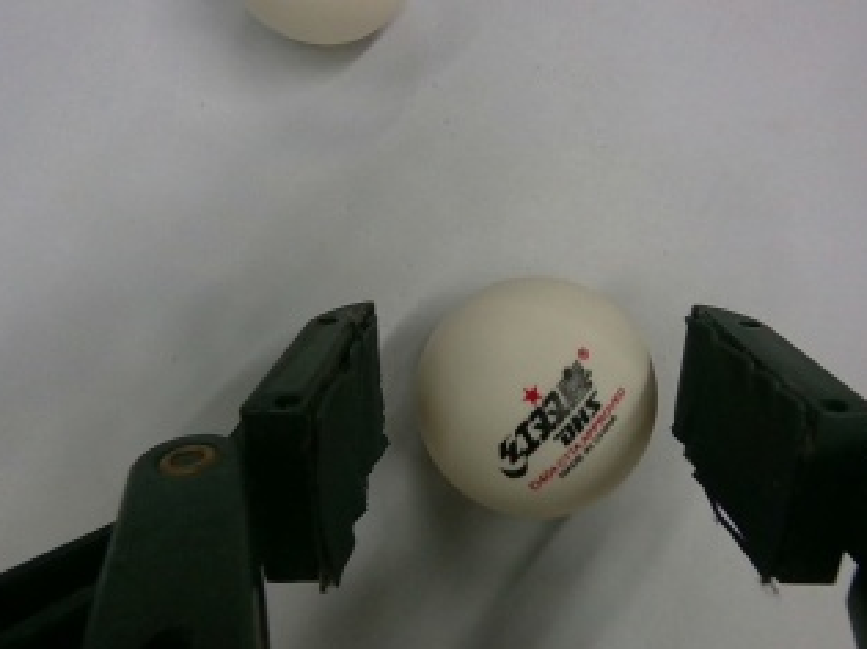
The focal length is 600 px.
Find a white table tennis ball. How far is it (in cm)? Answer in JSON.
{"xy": [538, 391], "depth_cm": 8.3}
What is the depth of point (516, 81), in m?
0.135
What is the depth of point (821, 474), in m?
0.067
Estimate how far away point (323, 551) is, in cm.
7.0
